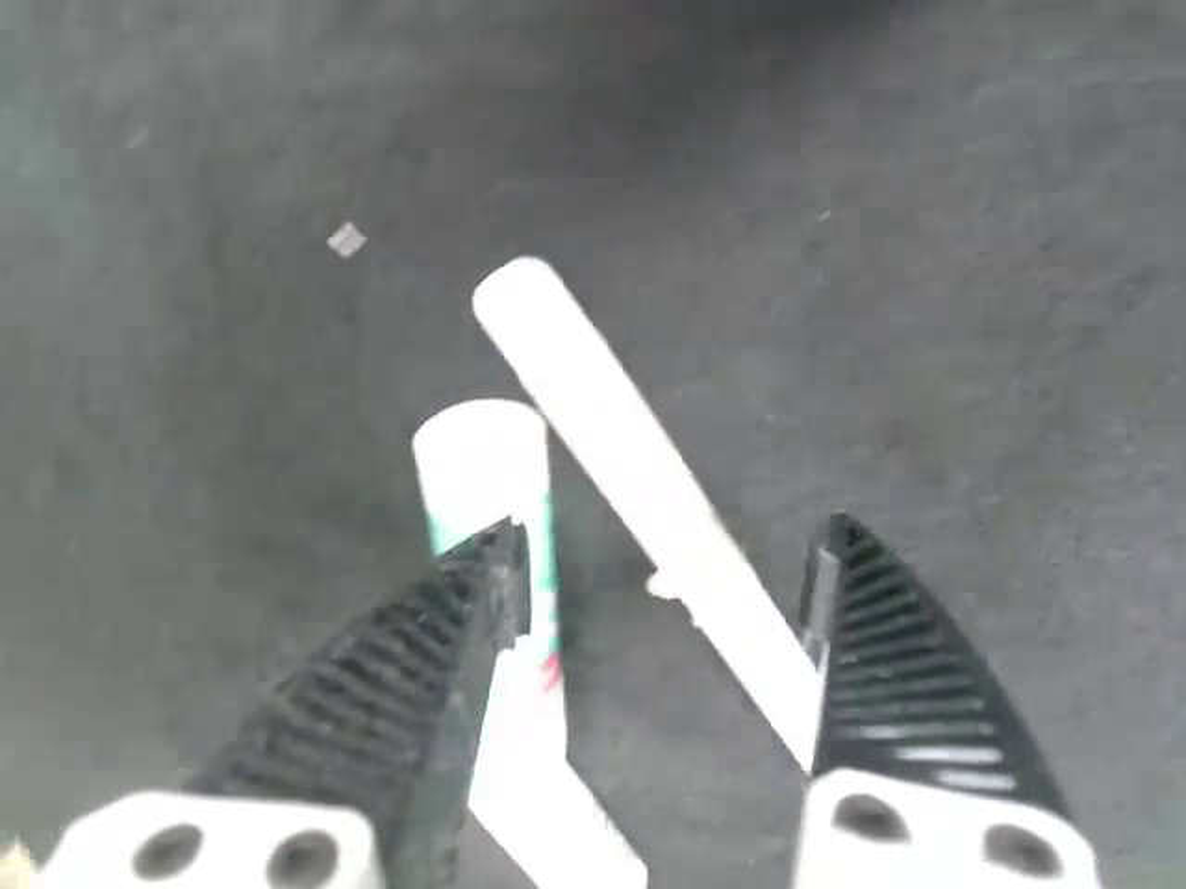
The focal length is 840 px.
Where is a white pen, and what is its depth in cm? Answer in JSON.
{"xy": [632, 447], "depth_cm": 15.3}
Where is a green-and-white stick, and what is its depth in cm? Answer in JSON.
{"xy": [486, 475], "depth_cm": 15.4}
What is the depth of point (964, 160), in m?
0.128
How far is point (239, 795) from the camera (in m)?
0.081
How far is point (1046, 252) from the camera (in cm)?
13.4
